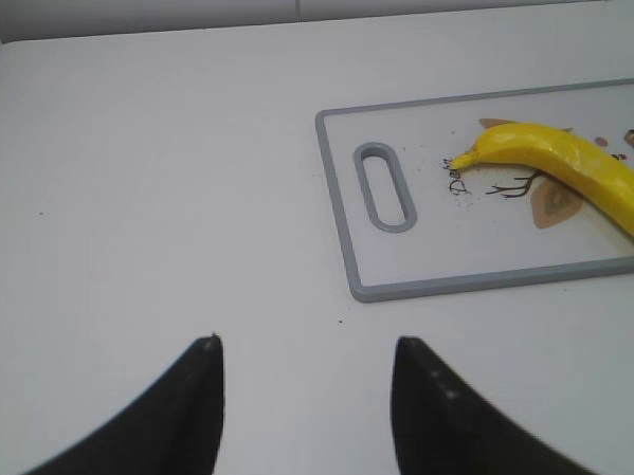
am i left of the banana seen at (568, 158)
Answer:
Yes
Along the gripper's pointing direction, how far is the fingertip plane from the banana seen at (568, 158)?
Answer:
326 mm
